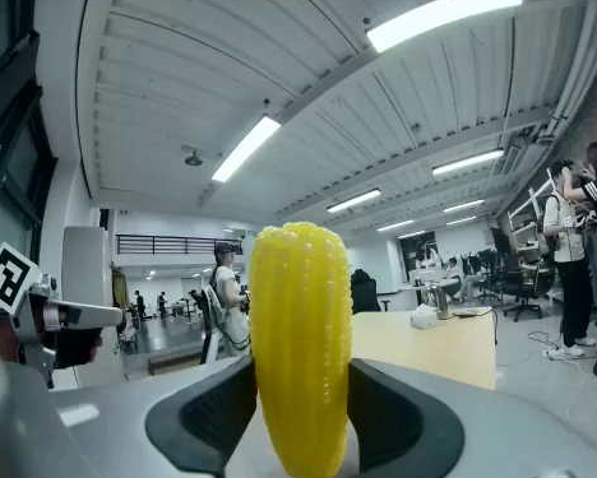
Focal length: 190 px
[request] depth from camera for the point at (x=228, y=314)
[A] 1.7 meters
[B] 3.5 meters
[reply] [A]
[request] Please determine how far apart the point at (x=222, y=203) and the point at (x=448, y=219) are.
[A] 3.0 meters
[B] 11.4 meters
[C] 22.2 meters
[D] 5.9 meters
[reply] [D]
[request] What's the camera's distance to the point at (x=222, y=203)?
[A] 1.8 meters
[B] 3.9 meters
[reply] [B]
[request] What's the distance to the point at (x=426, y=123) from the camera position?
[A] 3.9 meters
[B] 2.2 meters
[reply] [B]
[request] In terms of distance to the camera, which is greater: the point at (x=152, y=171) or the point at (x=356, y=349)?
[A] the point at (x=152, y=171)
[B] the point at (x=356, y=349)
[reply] [A]
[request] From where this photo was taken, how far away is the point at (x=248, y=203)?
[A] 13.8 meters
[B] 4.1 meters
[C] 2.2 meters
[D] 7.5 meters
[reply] [B]
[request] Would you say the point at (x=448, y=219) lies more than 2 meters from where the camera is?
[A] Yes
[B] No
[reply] [A]
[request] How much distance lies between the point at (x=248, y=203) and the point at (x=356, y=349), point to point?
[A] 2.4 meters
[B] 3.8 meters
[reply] [B]
